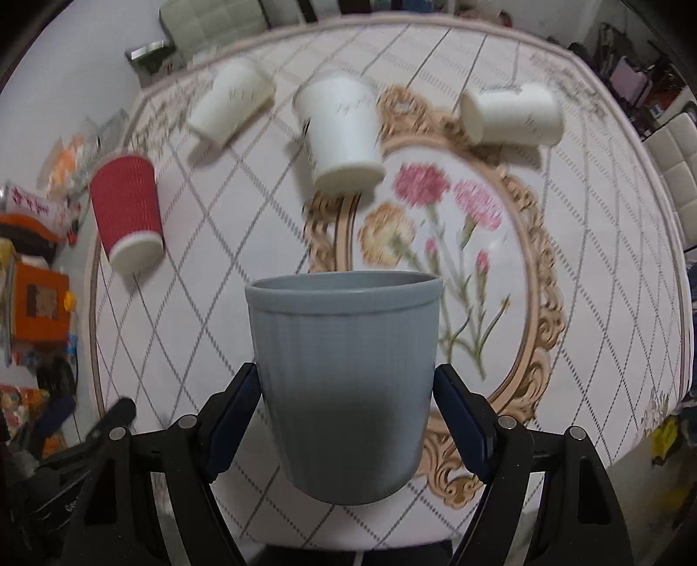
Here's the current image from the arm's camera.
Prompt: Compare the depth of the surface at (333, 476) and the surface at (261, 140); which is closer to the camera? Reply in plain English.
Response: Between the surface at (333, 476) and the surface at (261, 140), the lens is nearest to the surface at (333, 476).

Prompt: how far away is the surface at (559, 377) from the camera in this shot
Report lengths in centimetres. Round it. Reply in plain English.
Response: The z-distance from the camera to the surface at (559, 377) is 17 centimeters.

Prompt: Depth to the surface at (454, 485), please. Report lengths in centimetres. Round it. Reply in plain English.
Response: The distance between the lens and the surface at (454, 485) is 17 centimeters.

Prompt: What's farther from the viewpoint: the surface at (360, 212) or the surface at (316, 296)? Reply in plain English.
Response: As for the surface at (360, 212) and the surface at (316, 296), the farther away is the surface at (360, 212).

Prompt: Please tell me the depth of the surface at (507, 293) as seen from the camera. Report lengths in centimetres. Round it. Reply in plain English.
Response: The surface at (507, 293) is at a depth of 19 centimeters.

